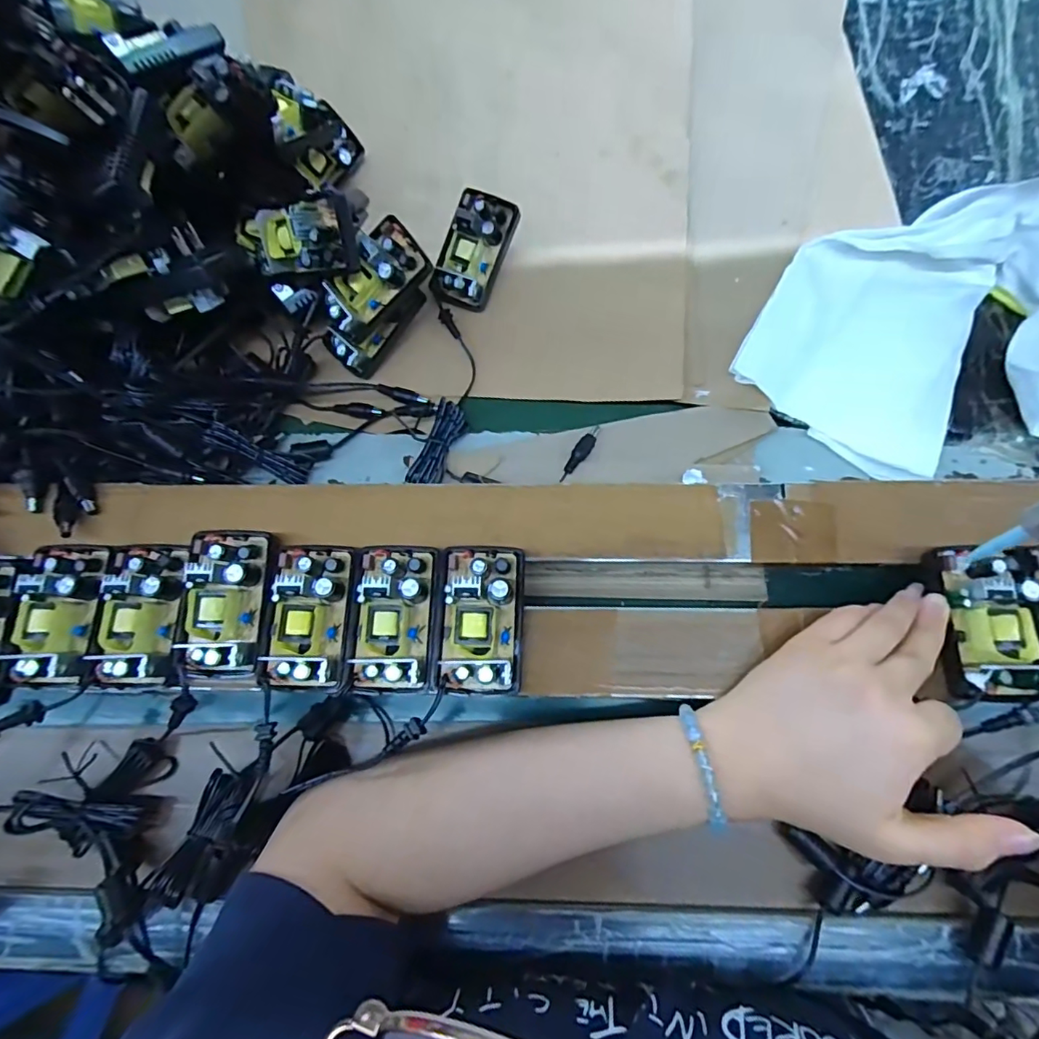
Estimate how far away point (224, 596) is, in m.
0.28
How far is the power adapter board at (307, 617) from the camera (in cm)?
29.1
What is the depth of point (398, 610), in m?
0.28
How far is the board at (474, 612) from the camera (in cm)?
29.1
